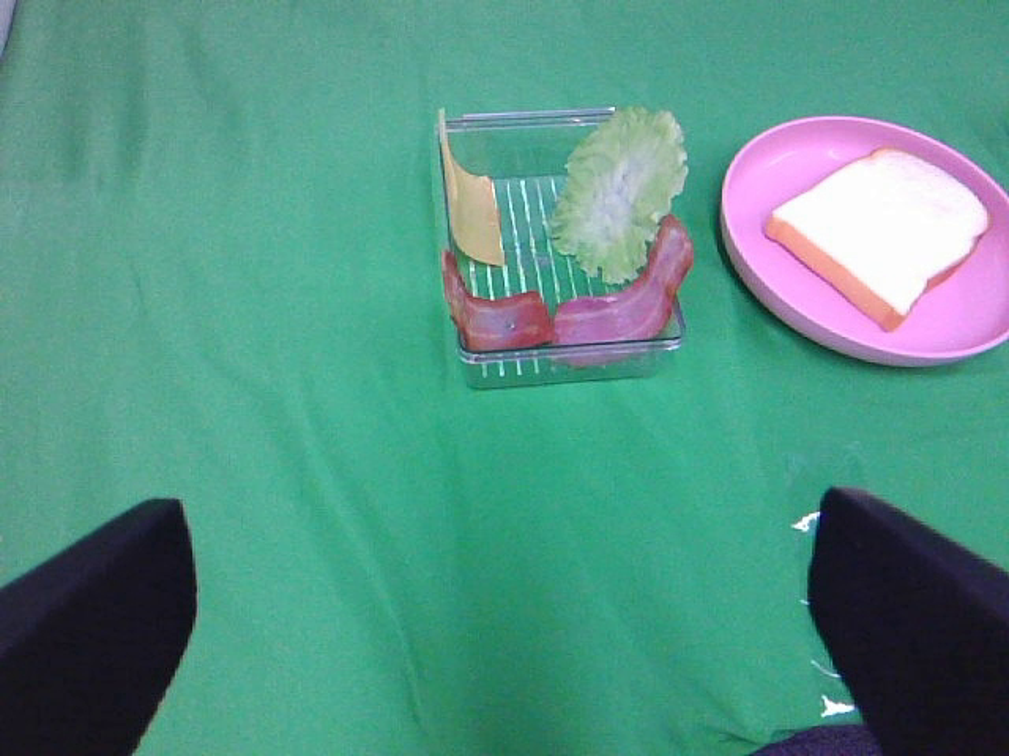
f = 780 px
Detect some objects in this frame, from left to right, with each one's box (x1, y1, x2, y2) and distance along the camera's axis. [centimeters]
- clear plastic tray: [434, 107, 686, 389], 56.6 cm
- yellow cheese slice: [438, 109, 504, 266], 54.2 cm
- red bacon slice: [441, 250, 553, 351], 49.9 cm
- green lettuce leaf: [550, 107, 687, 284], 51.9 cm
- red bacon slice: [553, 214, 694, 345], 48.4 cm
- pink plate: [720, 117, 1009, 365], 51.3 cm
- white bread slice: [765, 148, 990, 331], 52.8 cm

